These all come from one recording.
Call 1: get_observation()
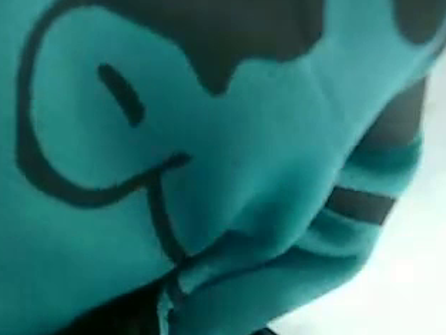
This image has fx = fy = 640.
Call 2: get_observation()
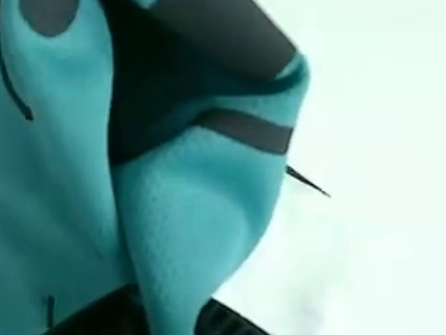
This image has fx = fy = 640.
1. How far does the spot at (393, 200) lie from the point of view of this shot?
0.401 meters
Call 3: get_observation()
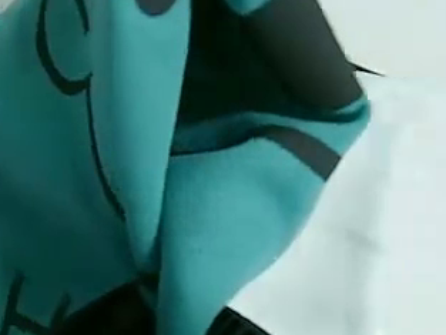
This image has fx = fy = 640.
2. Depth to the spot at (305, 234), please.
0.229 meters
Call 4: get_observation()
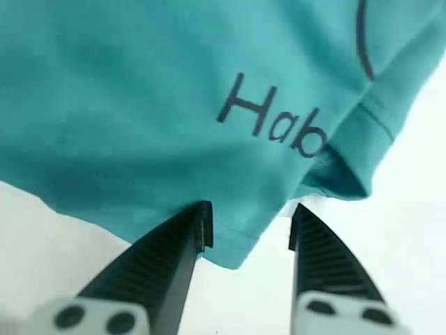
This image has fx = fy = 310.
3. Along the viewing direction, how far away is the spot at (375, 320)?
0.072 meters
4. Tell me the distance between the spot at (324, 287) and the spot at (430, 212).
0.153 meters
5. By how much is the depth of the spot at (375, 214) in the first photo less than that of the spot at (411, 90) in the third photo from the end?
0.314 meters
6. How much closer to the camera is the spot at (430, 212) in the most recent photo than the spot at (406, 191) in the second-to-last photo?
0.084 meters
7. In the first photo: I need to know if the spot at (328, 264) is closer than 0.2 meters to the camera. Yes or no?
yes
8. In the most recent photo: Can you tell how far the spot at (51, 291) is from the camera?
0.225 meters
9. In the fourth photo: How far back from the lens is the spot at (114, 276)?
0.090 meters
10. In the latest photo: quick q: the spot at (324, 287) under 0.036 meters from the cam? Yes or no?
no
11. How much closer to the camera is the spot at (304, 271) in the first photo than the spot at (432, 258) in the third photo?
0.178 meters
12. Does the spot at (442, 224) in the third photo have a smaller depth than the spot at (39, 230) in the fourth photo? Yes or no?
no
